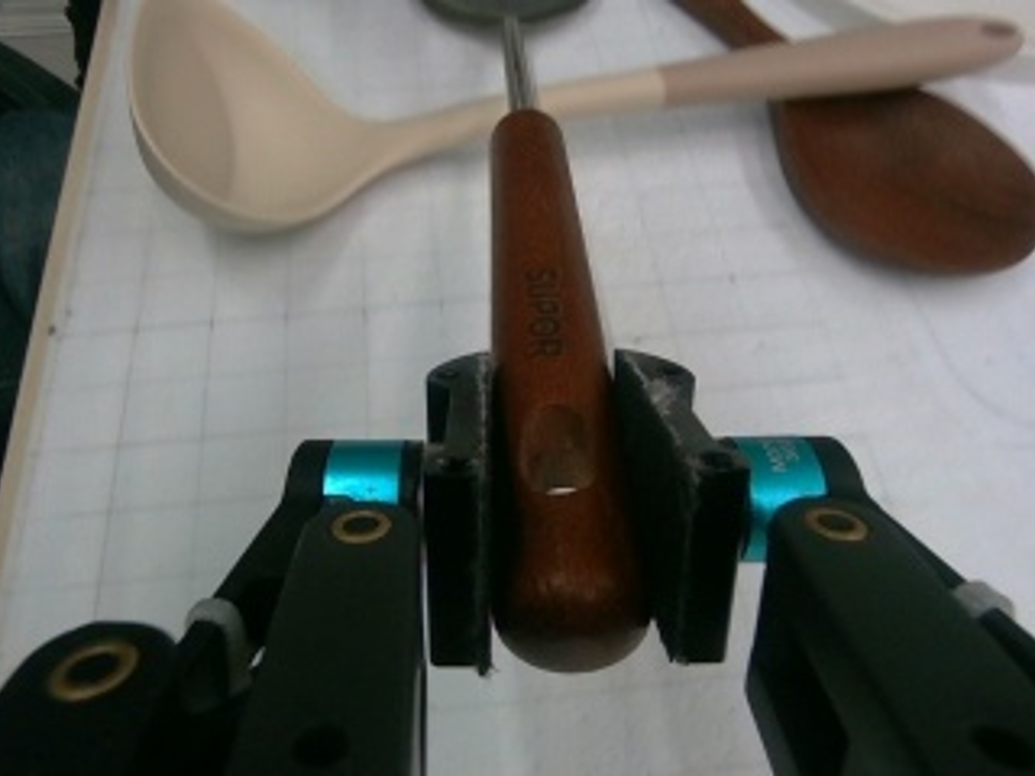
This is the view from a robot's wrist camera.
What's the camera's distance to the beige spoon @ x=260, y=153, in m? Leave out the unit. 0.249
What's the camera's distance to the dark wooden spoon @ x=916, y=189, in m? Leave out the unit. 0.232
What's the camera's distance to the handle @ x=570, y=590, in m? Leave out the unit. 0.082
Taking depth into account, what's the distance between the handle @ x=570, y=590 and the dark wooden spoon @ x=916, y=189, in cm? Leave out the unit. 22.0
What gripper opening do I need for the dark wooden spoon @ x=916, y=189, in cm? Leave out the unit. 7.6
